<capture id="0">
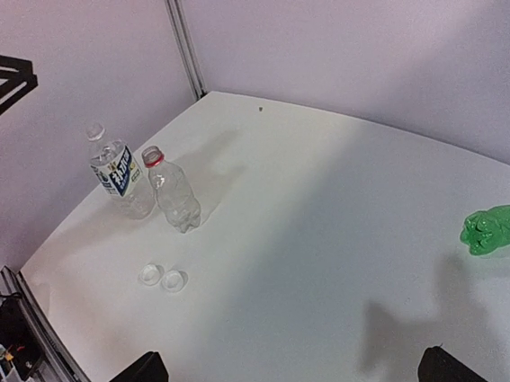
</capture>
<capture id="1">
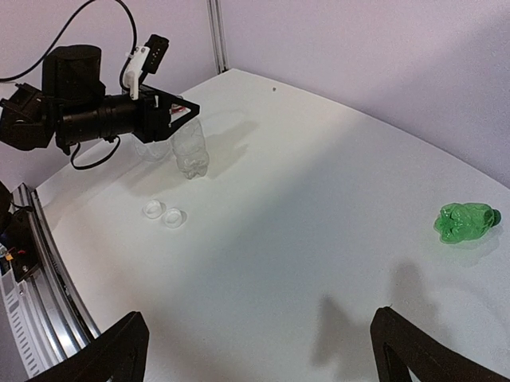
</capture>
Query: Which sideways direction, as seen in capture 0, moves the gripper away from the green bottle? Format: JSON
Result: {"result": "left"}
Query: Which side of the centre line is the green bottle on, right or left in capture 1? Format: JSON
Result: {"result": "right"}
